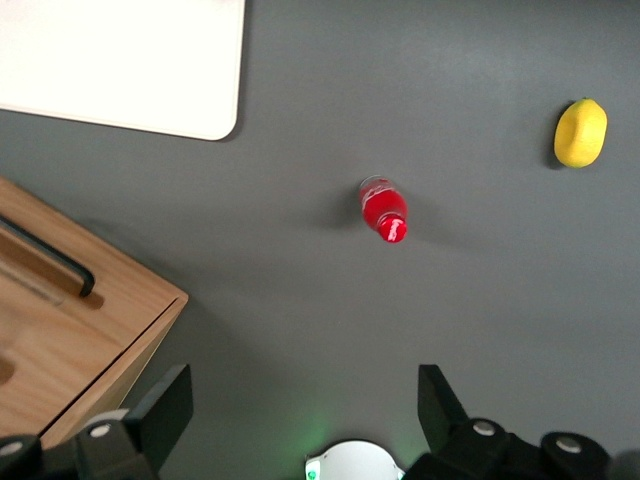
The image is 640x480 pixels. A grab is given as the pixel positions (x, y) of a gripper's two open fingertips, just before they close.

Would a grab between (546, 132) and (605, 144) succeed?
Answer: Yes

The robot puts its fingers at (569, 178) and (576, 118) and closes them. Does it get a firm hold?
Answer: No

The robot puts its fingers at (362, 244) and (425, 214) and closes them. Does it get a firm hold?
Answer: Yes

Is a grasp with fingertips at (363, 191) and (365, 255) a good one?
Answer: No

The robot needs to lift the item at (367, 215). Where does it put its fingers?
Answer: [[359, 220], [419, 219]]

